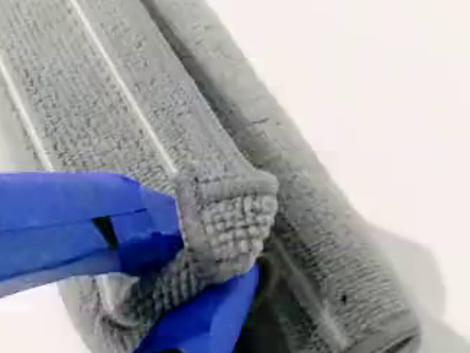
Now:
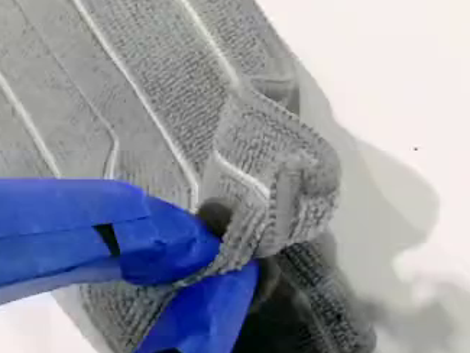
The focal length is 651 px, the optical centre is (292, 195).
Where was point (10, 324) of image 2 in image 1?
out of view
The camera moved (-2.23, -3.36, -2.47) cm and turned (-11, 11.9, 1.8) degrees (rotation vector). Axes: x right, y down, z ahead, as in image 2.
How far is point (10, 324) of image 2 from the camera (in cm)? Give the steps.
Same point in image 1: out of view, so can't triangulate
Estimated depth: about 26.5 cm
